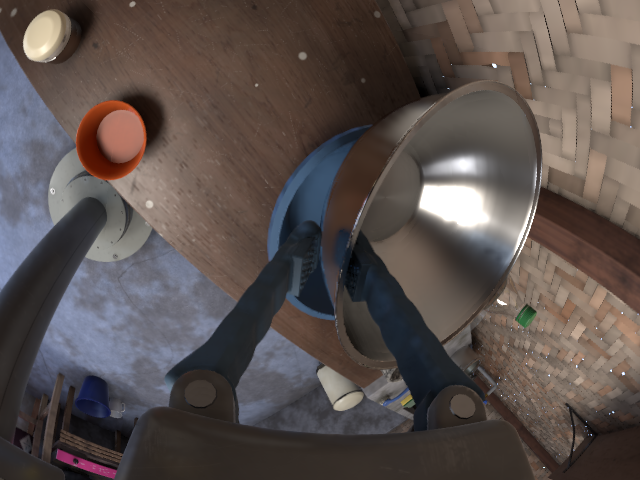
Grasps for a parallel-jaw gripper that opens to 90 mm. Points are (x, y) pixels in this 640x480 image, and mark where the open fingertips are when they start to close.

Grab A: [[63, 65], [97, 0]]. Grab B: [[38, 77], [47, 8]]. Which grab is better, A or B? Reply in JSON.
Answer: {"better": "B", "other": "slips"}

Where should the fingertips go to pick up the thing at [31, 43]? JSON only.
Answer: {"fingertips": [[38, 71], [71, 6]]}

